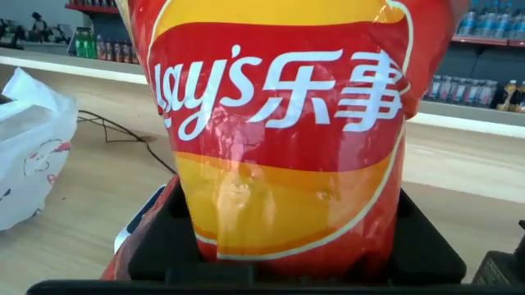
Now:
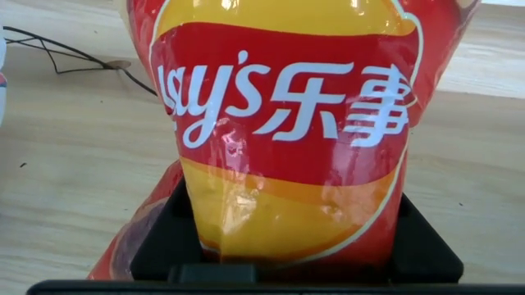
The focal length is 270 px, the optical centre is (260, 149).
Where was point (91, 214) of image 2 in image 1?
[90, 231]
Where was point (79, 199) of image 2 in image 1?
[87, 222]
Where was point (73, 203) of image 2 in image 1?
[83, 224]
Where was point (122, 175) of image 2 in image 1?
[117, 211]
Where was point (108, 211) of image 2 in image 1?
[100, 231]
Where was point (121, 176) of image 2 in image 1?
[116, 212]
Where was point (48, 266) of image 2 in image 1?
[57, 255]
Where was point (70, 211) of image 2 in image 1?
[79, 228]
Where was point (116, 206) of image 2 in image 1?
[106, 228]
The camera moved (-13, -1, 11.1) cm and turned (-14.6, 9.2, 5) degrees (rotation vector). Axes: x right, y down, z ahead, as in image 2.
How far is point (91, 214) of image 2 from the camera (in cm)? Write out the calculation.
Match in image 1: (90, 231)
Lens distortion: small
With the camera's turn undone = (90, 231) rotated by (14.6, -9.2, -5) degrees = (40, 182)
Disparity in x = 40 − 91 = -51 px
Pixels from centre = 40 − 260 = -220 px
Depth = (focal length × move right − pixels from centre × move ahead) / disparity = (270 × (-13) − (-220) × 11.1) / (-51) = (-3510 − (-2442)) / (-51) = -1068 / (-51) = 20.9 cm
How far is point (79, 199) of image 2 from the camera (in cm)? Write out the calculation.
Match in image 1: (87, 222)
Lens distortion: small
With the camera's turn undone = (87, 222) rotated by (14.6, -9.2, -5) degrees = (33, 174)
Disparity in x = 33 − 79 = -46 px
Pixels from centre = 33 − 260 = -227 px
Depth = (focal length × move right − pixels from centre × move ahead) / disparity = (270 × (-13) − (-227) × 11.1) / (-46) = (-3510 − (-2519.7)) / (-46) = -990.3 / (-46) = 21.5 cm
